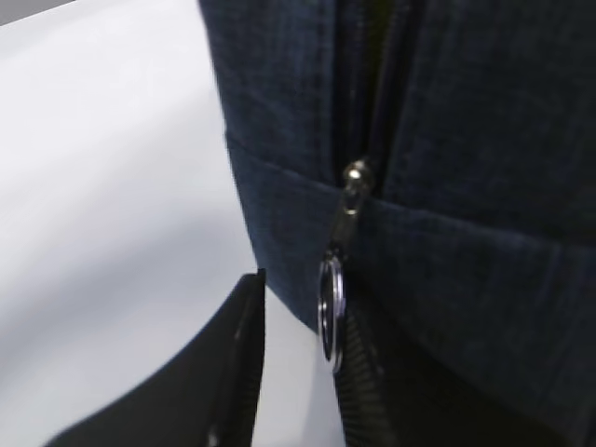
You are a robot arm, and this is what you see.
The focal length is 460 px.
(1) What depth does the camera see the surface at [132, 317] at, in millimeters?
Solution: 191 mm
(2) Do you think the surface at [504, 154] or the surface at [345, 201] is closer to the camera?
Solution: the surface at [504, 154]
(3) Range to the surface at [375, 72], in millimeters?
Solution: 81 mm
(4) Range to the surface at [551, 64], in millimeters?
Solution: 65 mm
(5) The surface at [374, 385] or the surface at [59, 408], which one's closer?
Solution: the surface at [374, 385]
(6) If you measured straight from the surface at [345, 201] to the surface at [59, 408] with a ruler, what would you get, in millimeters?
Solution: 136 mm
